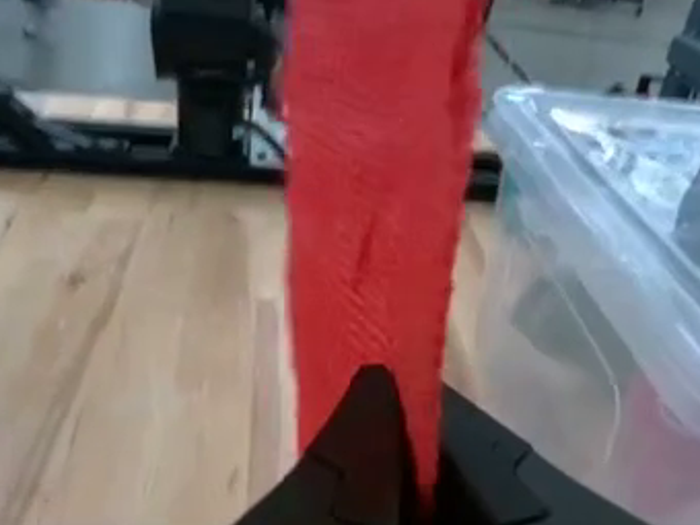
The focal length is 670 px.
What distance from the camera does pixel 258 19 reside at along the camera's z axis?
505mm

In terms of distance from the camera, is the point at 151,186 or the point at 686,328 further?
the point at 151,186

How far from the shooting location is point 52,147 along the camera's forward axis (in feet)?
1.792

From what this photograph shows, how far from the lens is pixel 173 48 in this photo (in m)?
0.506

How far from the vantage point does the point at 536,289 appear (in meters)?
0.330

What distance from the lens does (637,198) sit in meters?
0.262

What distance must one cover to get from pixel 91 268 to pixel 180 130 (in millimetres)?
173

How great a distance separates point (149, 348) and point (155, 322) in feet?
0.083

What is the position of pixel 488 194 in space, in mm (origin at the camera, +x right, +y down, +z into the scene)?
(125, -61, 606)

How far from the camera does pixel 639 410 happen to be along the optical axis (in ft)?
0.750

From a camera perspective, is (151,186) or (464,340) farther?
(151,186)

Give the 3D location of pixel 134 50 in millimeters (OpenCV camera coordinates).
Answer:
(-1091, -1070, 3352)

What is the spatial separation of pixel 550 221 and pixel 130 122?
0.463 metres

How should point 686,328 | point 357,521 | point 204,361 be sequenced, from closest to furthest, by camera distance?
point 357,521, point 686,328, point 204,361

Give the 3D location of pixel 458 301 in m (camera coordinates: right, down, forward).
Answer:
(0.075, 0.028, 0.465)

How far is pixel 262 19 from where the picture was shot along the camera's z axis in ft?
1.661

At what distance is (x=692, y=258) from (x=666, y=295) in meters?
0.033

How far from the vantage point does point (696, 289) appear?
0.677 feet

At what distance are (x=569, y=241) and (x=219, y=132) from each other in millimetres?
383

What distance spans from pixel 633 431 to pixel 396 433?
0.184 m

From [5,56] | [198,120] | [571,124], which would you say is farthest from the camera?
[5,56]

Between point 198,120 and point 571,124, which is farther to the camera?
point 198,120

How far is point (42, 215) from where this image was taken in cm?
49.4
